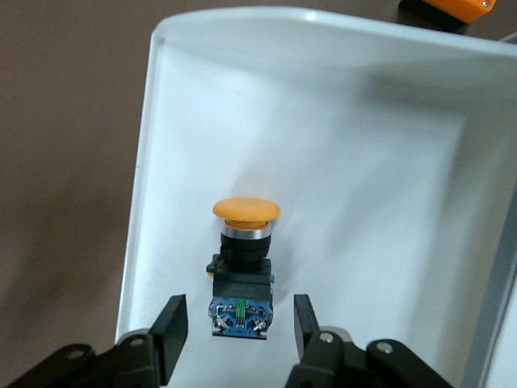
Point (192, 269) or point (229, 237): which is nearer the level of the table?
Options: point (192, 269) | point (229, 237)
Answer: point (192, 269)
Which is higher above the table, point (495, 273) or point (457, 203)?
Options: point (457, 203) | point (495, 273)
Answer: point (495, 273)
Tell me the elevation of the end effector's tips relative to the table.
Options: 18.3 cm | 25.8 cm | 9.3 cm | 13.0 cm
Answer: 25.8 cm
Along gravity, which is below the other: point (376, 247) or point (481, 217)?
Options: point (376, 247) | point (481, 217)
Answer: point (376, 247)
